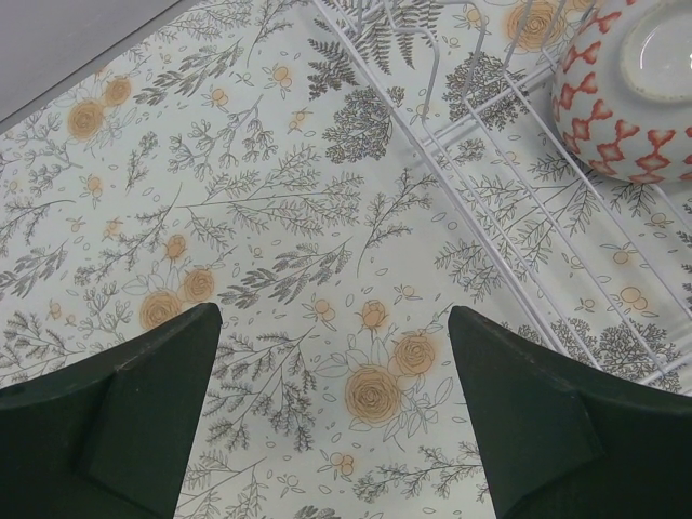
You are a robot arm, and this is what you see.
1. How much more distant from the viewpoint is the spot at (32, 257) than the spot at (603, 237)? Roughly is fine.
around 11 cm
2. How far is the spot at (188, 74) from where the picture was taken? Roughly is fine.
around 37 cm
3. Quick one: the spot at (488, 137) or the spot at (642, 440), which is farther out from the camera?
the spot at (488, 137)
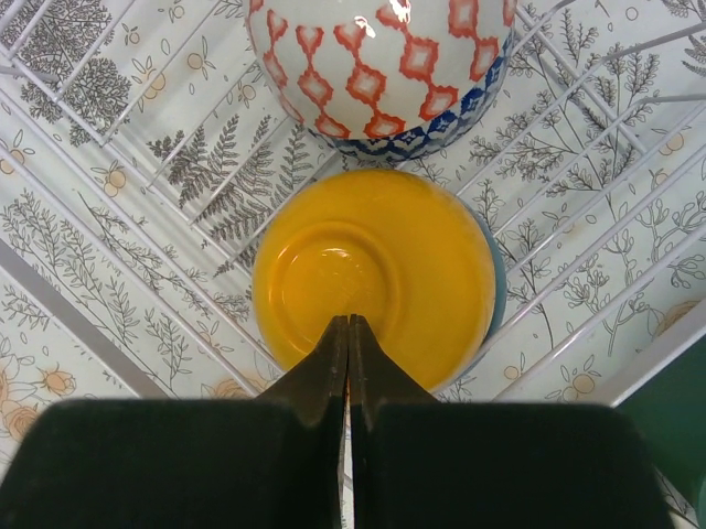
4. How much more distant from the viewpoint is the spot at (499, 273) than the spot at (287, 18)? Roughly is fine.
around 5 cm
5. How far is the spot at (436, 112) from where the picture was taken? Roughly is fine.
around 17 cm
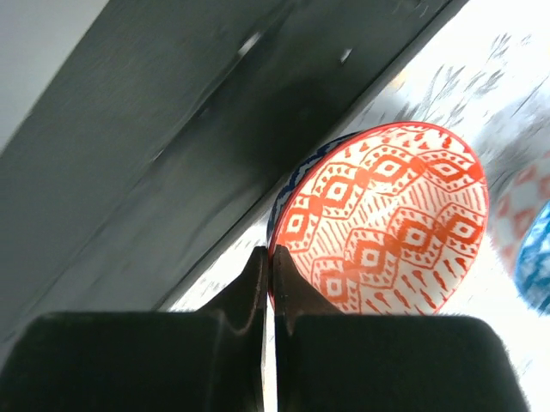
6. How much more distant from the viewpoint is the spot at (443, 107) than the spot at (270, 368)? Roughly is fine.
around 12 cm
7. How far is the spot at (176, 184) from where the picture was taken? Roughly is fine.
around 19 cm
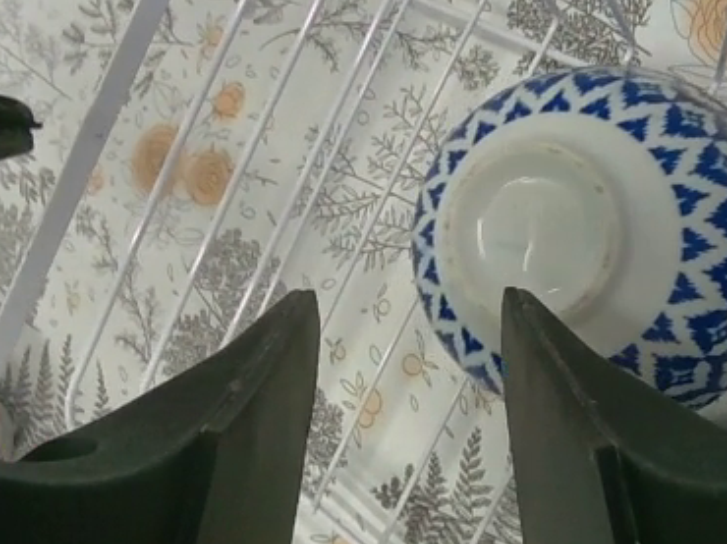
8. How much more distant from the viewpoint is the spot at (254, 14) than the spot at (445, 177)? Roughly is fine.
around 16 cm
9. How far is the spot at (391, 440) from where the picture was taken? Roughly is fine.
around 31 cm
